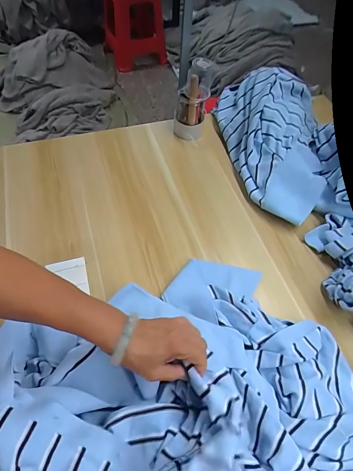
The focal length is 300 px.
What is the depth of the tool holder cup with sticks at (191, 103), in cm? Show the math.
Edge pixels: (203, 57), (182, 139)
Physical size: about 21.5 cm
Apparent size = sqrt((203 - 182)^2 + (139 - 57)^2) = 85 px
Depth = focal length * physical size / apparent size = 300 * 21.5 / 85 = 75.9 cm
